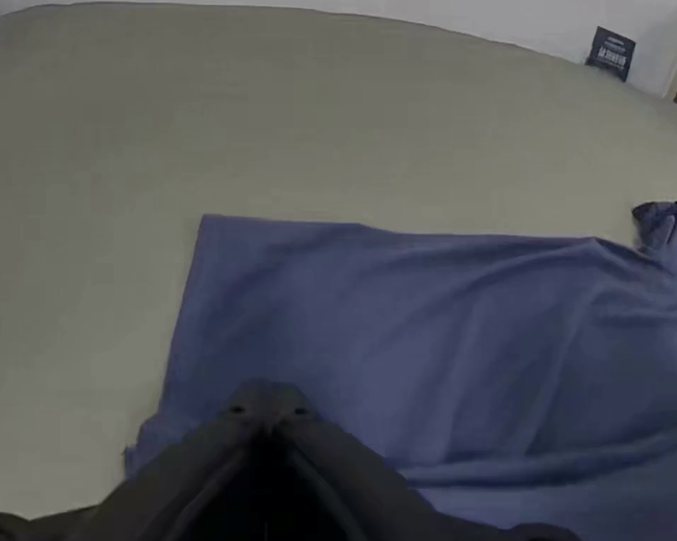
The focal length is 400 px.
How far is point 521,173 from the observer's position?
0.410 m

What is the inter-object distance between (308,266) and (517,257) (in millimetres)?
158

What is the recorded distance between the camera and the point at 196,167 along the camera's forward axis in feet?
1.079

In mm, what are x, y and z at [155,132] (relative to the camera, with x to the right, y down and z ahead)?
(-182, -138, 356)

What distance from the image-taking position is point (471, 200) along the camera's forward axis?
0.359 m

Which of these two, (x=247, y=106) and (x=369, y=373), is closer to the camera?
(x=369, y=373)

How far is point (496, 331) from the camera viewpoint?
0.834ft

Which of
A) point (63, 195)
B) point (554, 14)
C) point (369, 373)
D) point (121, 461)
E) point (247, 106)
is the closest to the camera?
point (121, 461)

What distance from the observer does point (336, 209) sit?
1.048ft

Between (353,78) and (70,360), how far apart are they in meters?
0.483

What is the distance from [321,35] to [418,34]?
245 millimetres

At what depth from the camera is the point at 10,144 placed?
1.025ft

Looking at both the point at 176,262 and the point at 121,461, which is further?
the point at 176,262

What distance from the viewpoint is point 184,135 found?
0.360 meters

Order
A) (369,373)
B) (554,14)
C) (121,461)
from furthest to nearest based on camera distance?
1. (554,14)
2. (369,373)
3. (121,461)

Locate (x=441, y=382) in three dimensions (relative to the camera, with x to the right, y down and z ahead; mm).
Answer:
(63, 68, 234)

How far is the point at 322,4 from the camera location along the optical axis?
2.693 ft

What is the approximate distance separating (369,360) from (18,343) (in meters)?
0.221

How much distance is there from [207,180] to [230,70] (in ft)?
0.822

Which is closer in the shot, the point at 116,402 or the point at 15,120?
the point at 116,402

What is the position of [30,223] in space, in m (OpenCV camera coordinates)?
(-0.246, -0.032, 0.256)

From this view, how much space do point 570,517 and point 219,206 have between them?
31.9 cm

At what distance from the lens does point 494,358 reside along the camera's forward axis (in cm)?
24.7
